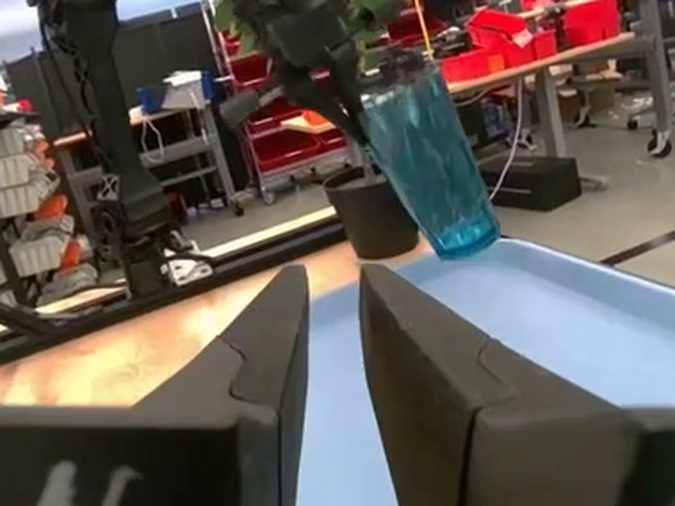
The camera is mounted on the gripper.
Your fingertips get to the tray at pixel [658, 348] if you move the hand 249 millimeters to the right, 184 millimeters down and 231 millimeters forward.
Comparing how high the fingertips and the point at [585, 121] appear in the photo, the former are lower.
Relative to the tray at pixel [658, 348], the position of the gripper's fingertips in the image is higher.
